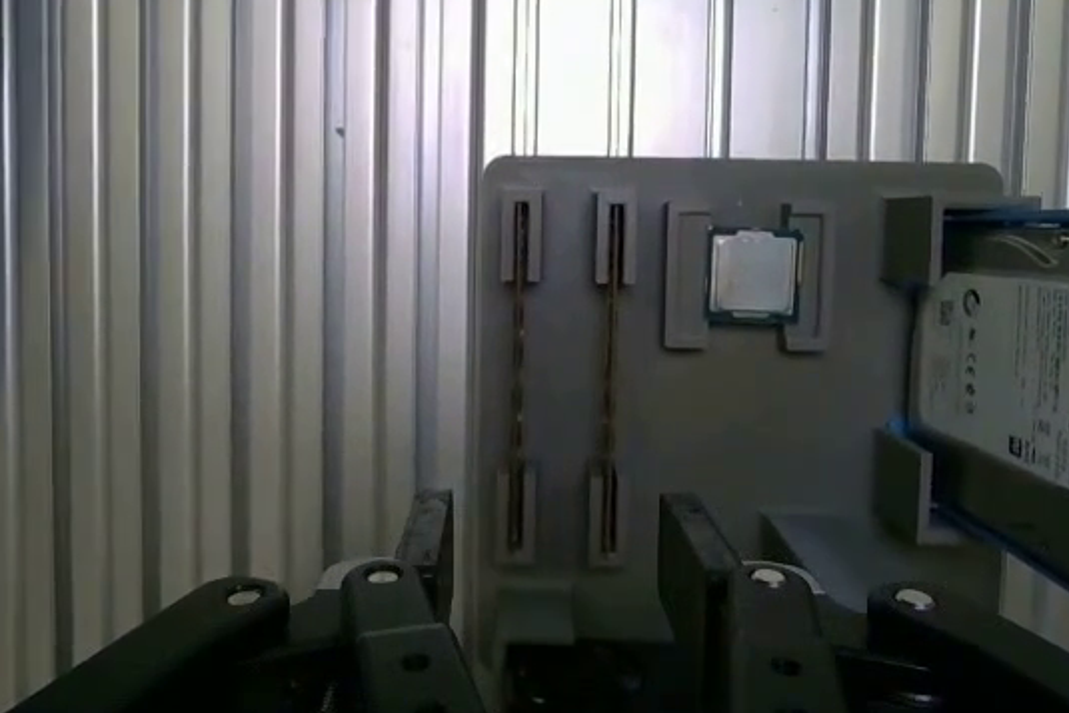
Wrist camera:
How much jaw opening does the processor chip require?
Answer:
Approximately 35 mm
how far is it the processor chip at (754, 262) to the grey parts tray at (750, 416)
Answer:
Approximately 63 mm
